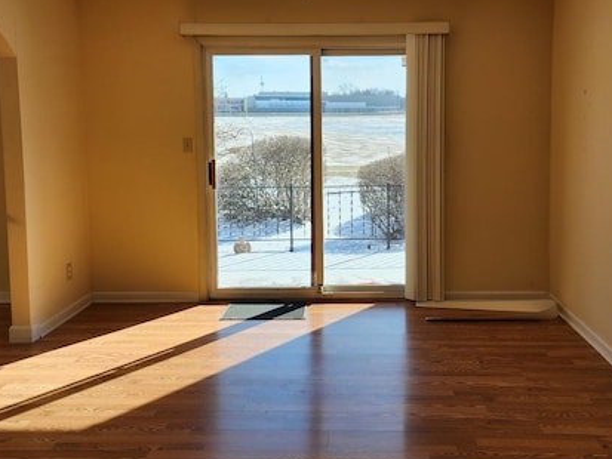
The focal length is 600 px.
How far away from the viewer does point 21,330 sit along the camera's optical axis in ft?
13.5

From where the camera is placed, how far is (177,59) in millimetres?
4703

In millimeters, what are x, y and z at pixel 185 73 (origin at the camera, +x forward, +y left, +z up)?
(4710, 940, 1234)

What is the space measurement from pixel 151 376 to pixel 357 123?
2449 millimetres

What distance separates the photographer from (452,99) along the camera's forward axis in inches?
180

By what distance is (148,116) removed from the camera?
4.79 metres

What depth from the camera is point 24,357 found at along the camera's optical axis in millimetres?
3872

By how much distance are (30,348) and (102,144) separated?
1667mm

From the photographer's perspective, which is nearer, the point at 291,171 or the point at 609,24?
the point at 609,24

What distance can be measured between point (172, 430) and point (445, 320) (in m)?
2.19

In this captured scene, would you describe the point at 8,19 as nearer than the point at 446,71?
Yes

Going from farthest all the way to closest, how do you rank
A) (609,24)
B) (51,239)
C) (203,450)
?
(51,239), (609,24), (203,450)

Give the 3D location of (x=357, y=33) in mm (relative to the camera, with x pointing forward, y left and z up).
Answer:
(4520, -402, 1521)

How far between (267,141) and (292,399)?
232cm

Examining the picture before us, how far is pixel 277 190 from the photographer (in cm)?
492

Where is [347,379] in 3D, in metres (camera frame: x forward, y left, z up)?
(3.40, -0.24, -0.83)

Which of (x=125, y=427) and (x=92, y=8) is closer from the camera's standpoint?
(x=125, y=427)

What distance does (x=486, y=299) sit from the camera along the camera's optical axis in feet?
15.5

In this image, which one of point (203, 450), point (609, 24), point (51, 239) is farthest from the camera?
point (51, 239)

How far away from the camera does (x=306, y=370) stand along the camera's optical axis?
354cm

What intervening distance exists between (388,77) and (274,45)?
942 millimetres

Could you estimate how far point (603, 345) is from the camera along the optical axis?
143 inches

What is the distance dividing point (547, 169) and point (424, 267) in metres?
1.24
